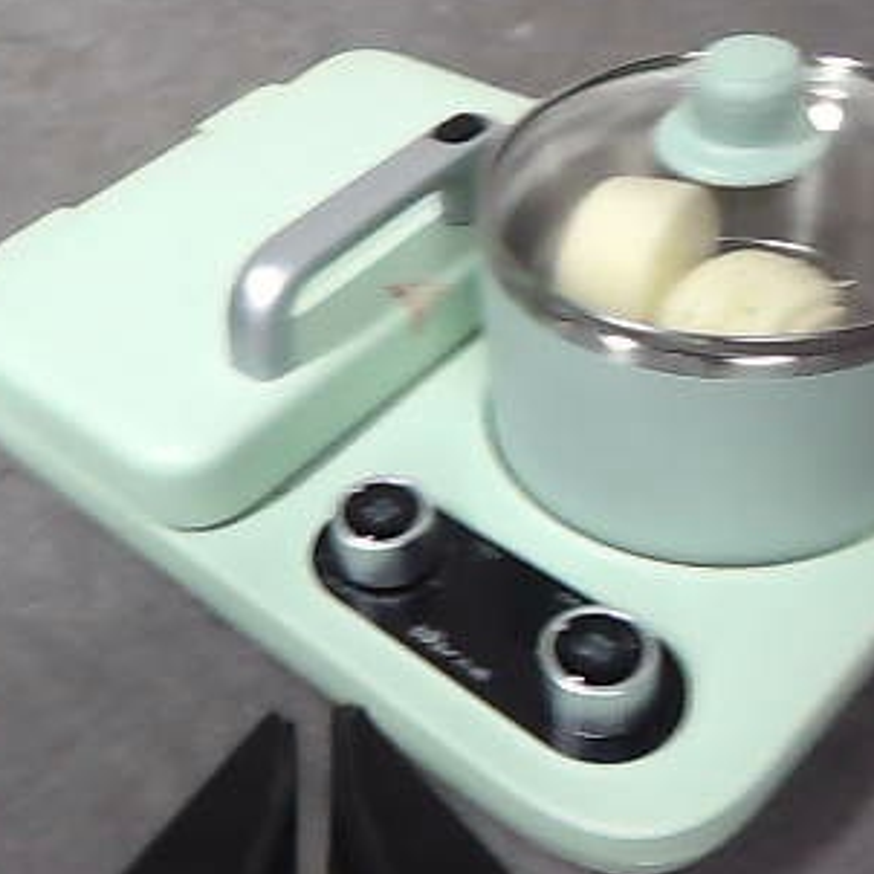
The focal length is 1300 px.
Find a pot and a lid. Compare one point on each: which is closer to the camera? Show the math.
Pot: pixel (710, 447), depth ≈ 37.6 cm
Lid: pixel (840, 206), depth ≈ 41.6 cm
Depths: 37.6 < 41.6
Closer to the camera: pot
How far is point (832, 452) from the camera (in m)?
0.376
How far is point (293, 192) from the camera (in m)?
0.535
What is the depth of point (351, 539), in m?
0.413
